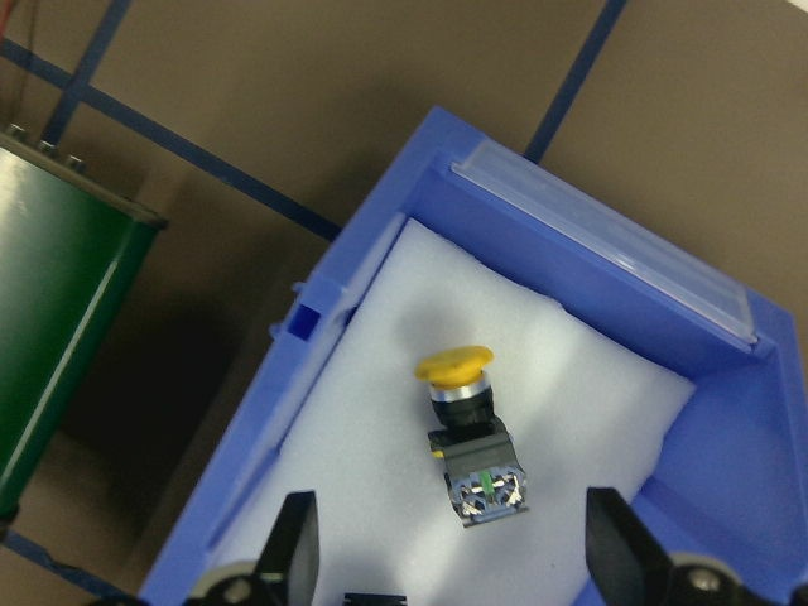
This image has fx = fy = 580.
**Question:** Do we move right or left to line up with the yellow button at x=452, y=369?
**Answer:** Right.

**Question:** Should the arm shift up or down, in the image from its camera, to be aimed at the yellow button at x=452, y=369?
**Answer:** Up.

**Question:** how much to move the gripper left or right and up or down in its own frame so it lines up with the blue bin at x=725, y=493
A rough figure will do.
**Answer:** 13 cm right and 4 cm down.

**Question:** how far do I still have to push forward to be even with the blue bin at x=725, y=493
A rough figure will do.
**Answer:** 10 cm.

